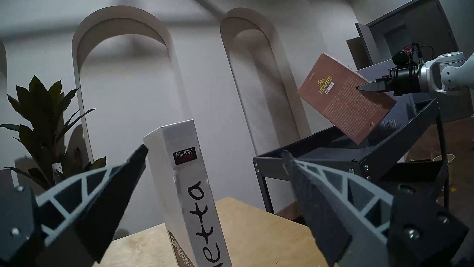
From the camera's view, does putting your hand on the left side of the plant and pushing move the plant toward the brown book?
A. no B. yes
=> B.
Suppose the robot wants the brown book dead centre in its view. Should it rotate the camera right or left?
A. right B. left
=> A.
Counting pixel columns from the left edge, does the plant come before the middle column?
A. yes B. no
=> A.
When painting this scene from back to front, would the plant be painted before the brown book?
A. yes B. no
=> A.
